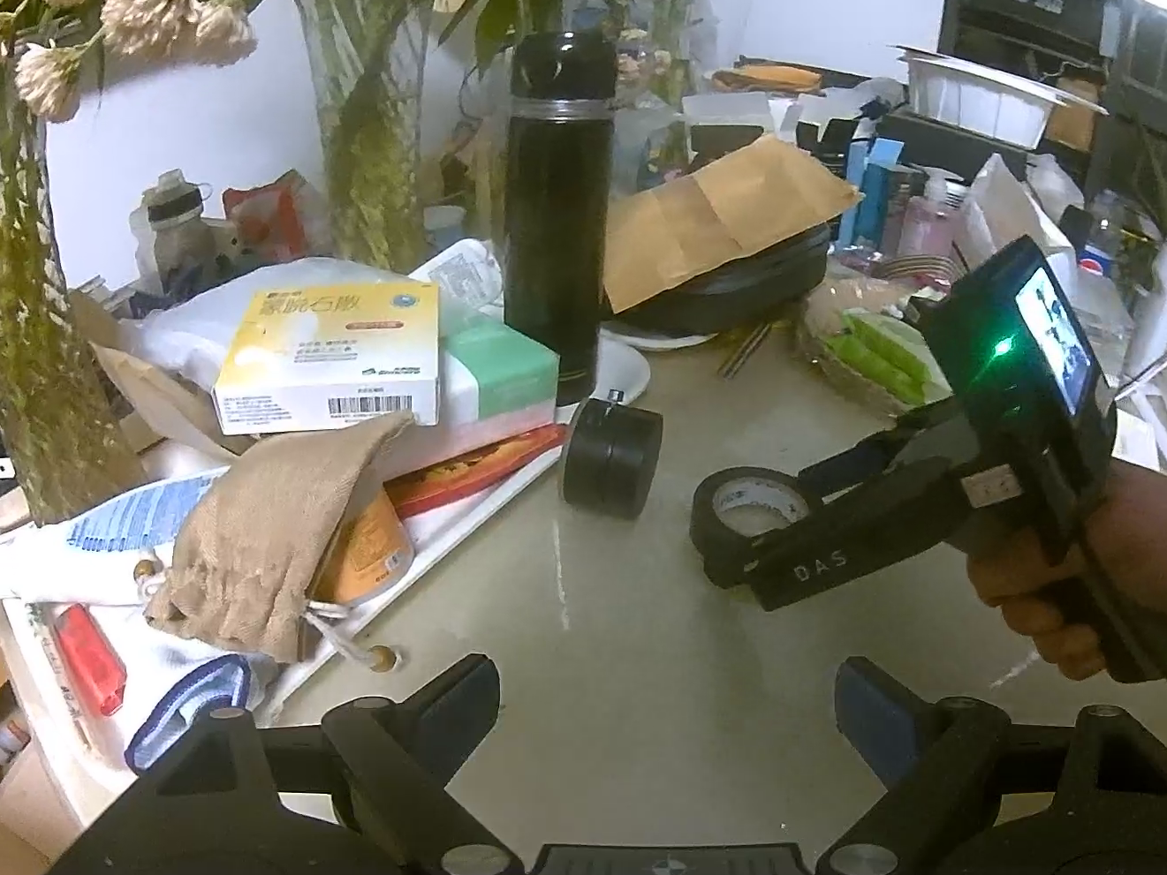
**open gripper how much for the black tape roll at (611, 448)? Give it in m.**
0.046 meters

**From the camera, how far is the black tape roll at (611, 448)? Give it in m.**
0.320 meters

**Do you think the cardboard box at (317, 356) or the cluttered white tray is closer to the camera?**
the cardboard box

